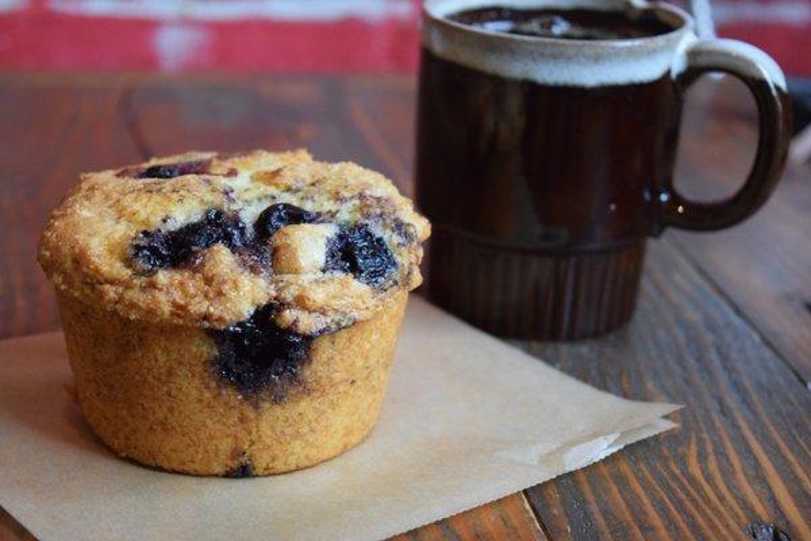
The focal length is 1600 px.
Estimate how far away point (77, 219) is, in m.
0.355
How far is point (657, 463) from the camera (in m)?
0.367
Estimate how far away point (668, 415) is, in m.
0.388
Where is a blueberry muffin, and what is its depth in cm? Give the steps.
Pixel: (231, 304)
Opposite edges: (64, 321), (418, 283)
Span in the image = √((418 - 64)² + (321 - 283)²) = 356 px
True span ≈ 7.9 cm
Depth = focal length × true span / span in the image = 1600 × 7.9 / 356 = 35.5 cm
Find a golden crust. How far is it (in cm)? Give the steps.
Pixel: (218, 269)
Opposite edges: (39, 245), (426, 237)
Span in the image = √((426 - 39)² + (245 - 237)²) = 387 px
True span ≈ 8.5 cm
Depth = focal length × true span / span in the image = 1600 × 8.5 / 387 = 35.1 cm
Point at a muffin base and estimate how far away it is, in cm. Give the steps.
Pixel: (214, 417)
Opposite edges: (76, 387), (381, 401)
Span in the image = √((381 - 76)² + (401 - 387)²) = 305 px
True span ≈ 6.8 cm
Depth = focal length × true span / span in the image = 1600 × 6.8 / 305 = 35.7 cm
